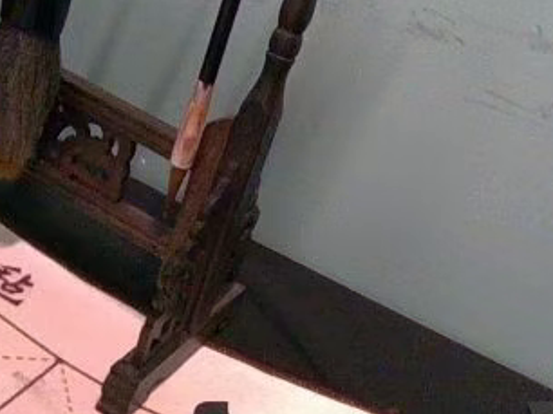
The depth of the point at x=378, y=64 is 39.5 cm.
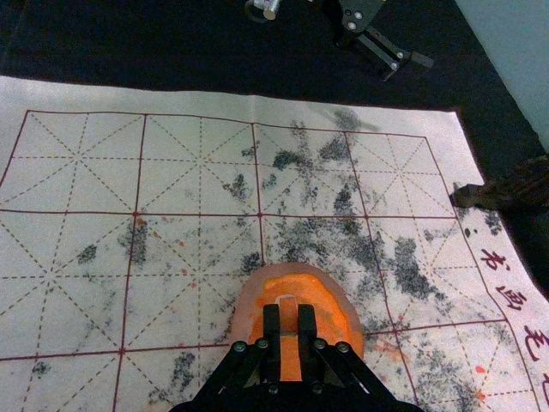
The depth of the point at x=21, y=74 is 30.3 cm.
